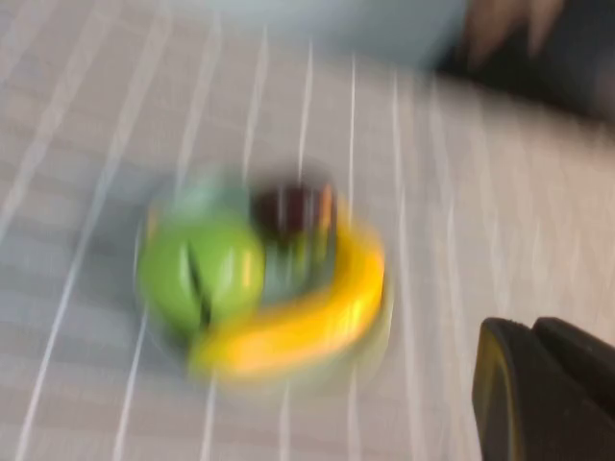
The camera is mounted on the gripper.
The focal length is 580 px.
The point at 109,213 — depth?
Roughly 16.3 in from the viewpoint.
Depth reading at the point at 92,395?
About 13.3 in.
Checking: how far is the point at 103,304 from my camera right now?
About 14.6 in.
